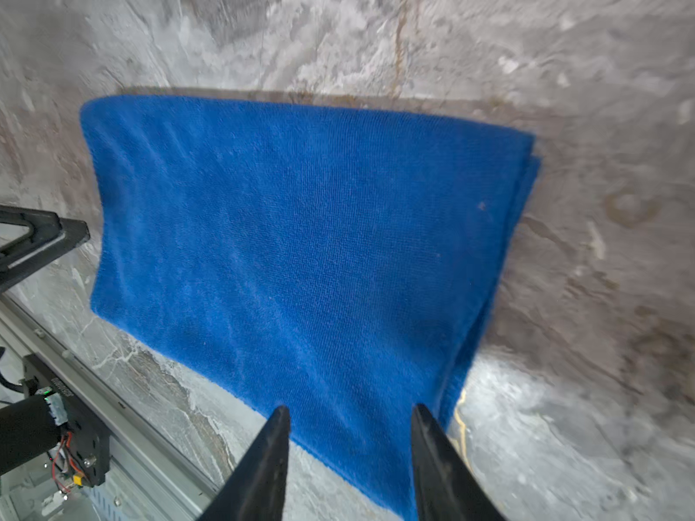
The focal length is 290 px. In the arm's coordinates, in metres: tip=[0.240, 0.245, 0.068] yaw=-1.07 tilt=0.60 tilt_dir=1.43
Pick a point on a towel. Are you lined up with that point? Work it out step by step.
Towel: at (307, 234)
Going straight down, the gripper lands at: (394, 361)
Offset right in the picture: about -0.047 m
Offset up in the picture: about 0.053 m
Picture right, in the arm's axes = (cos(yaw), sin(yaw)) = (cos(-1.07), sin(-1.07)) = (0.480, -0.877)
Picture up, in the arm's axes = (-sin(yaw), cos(yaw)) = (0.877, 0.480)
Move = offset right * picture right + offset up * picture up = -0.047 * (0.480, -0.877) + 0.053 * (0.877, 0.480) = (0.024, 0.067) m
Target = tip + move = (0.240, 0.245) + (0.024, 0.067) = (0.264, 0.312) m
Length of the move = sqrt(0.024^2 + 0.067^2) = 0.071 m
Lined up (within 0.02 m)? 0.071 >= 0.02, so no
